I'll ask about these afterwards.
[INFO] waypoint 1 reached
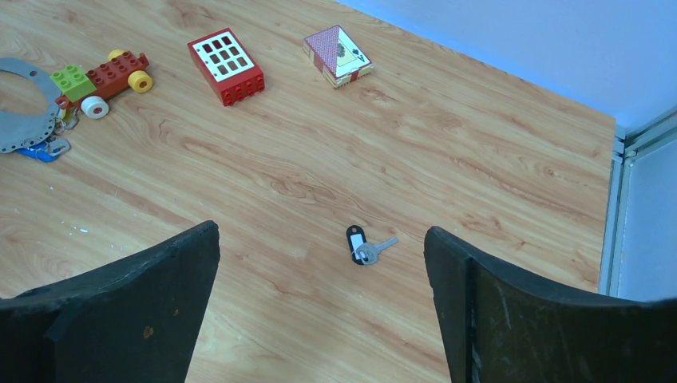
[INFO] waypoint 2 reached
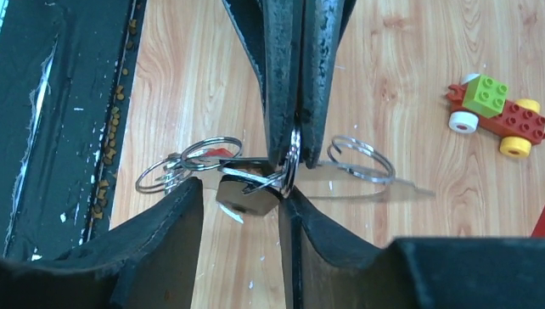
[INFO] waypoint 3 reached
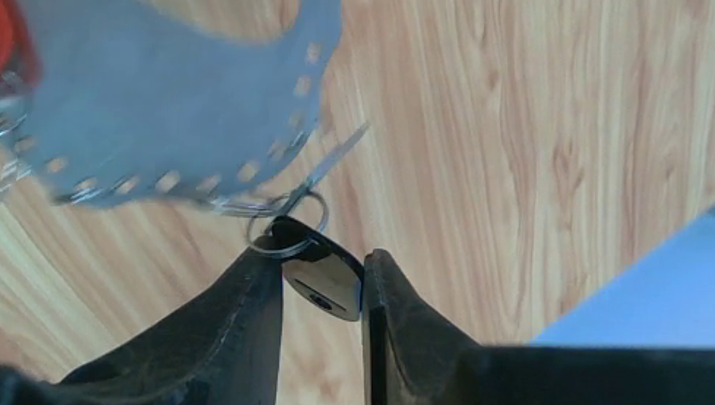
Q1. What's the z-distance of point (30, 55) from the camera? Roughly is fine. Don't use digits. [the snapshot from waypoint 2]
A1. three hundred forty-five millimetres

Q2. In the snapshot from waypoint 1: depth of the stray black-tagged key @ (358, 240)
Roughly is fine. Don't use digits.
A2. four hundred nine millimetres

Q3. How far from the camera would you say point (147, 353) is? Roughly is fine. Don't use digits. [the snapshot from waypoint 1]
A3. ninety-one millimetres

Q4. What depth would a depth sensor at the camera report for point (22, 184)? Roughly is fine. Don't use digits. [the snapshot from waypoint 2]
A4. three hundred twenty-four millimetres

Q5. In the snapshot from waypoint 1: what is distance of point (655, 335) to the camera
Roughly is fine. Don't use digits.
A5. forty-six millimetres

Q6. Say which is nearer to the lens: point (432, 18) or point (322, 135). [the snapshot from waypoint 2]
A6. point (322, 135)

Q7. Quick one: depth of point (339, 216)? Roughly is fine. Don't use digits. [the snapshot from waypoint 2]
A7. three hundred seventy-four millimetres

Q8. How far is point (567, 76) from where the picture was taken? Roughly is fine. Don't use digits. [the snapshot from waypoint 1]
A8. five hundred eighteen millimetres

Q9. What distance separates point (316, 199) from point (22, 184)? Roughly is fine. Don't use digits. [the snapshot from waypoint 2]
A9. two hundred eighty millimetres

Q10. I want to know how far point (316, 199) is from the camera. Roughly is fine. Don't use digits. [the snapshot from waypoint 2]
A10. three hundred seventy-three millimetres

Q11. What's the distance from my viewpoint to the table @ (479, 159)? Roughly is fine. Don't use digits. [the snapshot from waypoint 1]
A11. four hundred seventy-seven millimetres

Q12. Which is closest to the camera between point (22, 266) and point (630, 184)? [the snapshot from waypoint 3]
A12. point (22, 266)

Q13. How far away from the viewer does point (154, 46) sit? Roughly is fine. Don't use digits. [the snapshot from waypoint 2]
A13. three hundred seventy-four millimetres

